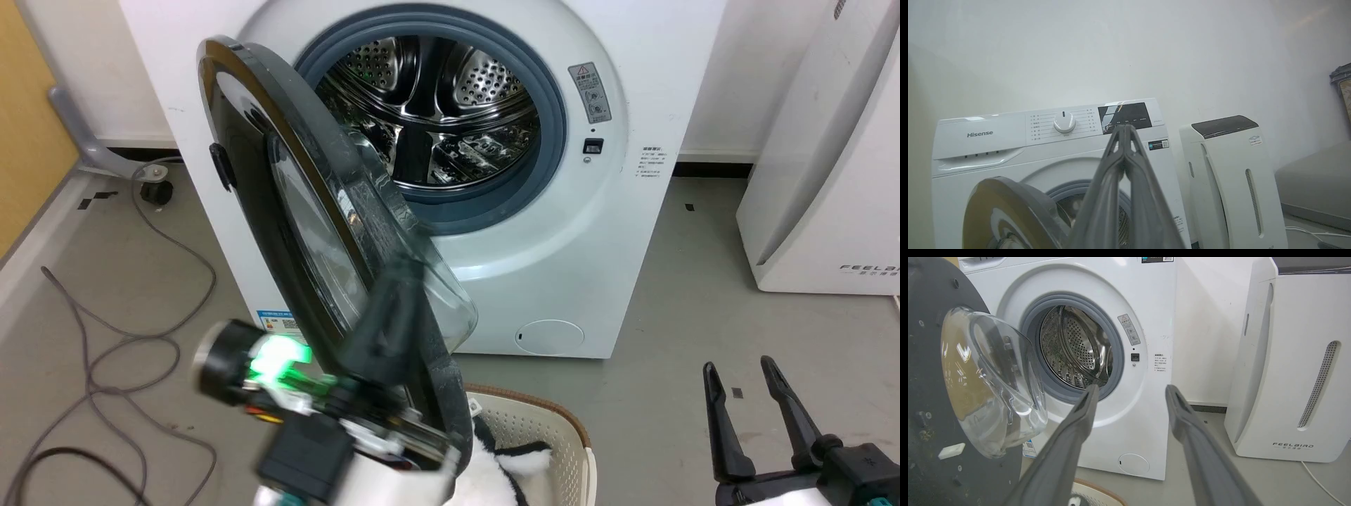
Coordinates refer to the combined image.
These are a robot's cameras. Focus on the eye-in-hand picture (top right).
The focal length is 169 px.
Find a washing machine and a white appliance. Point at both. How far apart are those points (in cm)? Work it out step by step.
Washing machine: at (994, 138), depth ≈ 40.8 cm
White appliance: at (1230, 179), depth ≈ 72.4 cm
Difference in the image plane ≈ 80.3 cm
Depth difference = 72.4 − 40.8 = 31.6 cm
Total distance = √(difference in the image plane² + depth difference²) = √(80.3² + 31.6²) = 86.3 cm
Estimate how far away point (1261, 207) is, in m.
0.75
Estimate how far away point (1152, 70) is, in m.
1.14
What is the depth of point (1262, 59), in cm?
134.5
